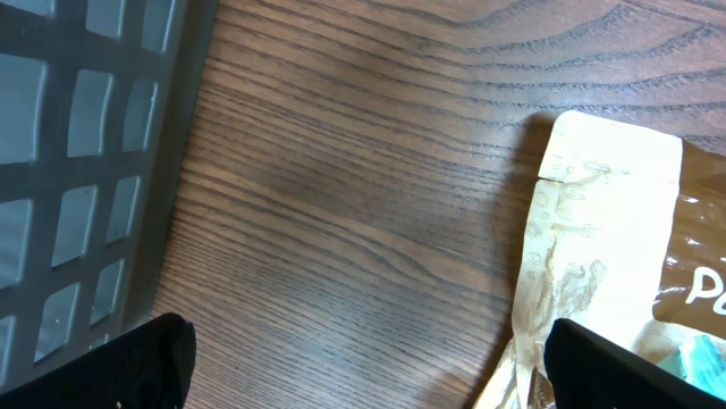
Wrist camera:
lateral correction for the snack bag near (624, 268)	right
measured depth of the snack bag (m)	0.121
